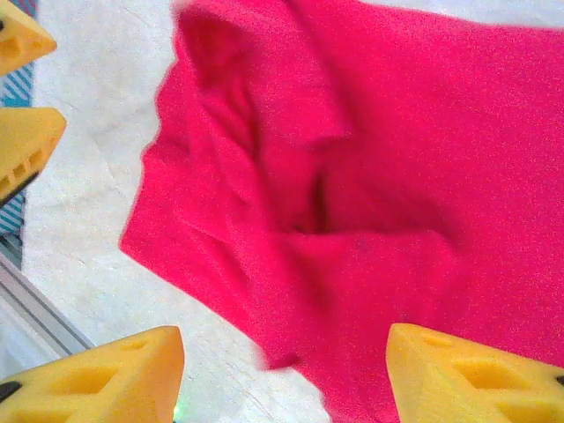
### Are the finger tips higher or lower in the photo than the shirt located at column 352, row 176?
lower

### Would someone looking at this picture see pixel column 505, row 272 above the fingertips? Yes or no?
yes

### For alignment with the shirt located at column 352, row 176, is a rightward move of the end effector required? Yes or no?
yes

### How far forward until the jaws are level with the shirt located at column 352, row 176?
104 millimetres

